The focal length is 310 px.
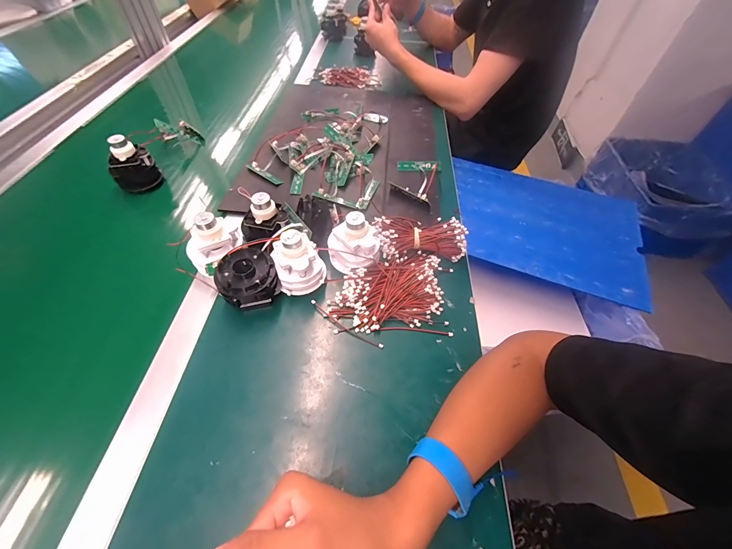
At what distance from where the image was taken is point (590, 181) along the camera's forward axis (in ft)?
5.587

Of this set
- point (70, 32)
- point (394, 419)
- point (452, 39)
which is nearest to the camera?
point (394, 419)

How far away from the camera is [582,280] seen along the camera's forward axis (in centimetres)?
66.0

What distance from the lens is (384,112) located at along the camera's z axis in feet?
2.315

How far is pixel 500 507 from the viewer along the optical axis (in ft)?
0.941

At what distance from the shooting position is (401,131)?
0.671 m

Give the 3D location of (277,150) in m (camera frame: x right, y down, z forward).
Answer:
(-0.172, -0.243, 0.607)

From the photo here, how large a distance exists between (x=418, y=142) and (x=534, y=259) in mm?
356

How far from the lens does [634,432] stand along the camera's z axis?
0.736 ft

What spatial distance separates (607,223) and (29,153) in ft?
4.082

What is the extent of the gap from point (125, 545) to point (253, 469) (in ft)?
0.348

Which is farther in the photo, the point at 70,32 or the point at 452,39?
the point at 70,32

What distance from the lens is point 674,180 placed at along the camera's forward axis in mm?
1740

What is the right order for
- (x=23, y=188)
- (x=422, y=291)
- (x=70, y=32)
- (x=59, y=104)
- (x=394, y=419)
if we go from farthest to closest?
(x=70, y=32), (x=59, y=104), (x=23, y=188), (x=422, y=291), (x=394, y=419)

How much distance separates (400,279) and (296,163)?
300mm

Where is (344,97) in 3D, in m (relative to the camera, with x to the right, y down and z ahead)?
(-0.052, -0.430, 0.754)

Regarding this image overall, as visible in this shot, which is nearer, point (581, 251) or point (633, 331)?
point (633, 331)

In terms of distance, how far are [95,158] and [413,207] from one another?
2.215ft

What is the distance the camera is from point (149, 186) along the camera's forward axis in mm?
540

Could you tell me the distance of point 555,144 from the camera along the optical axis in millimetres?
2140

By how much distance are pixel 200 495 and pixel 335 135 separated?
0.573 m

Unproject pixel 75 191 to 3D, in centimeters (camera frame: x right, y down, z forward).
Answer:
(-57.5, -16.5, 61.6)

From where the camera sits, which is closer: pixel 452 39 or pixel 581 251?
pixel 581 251
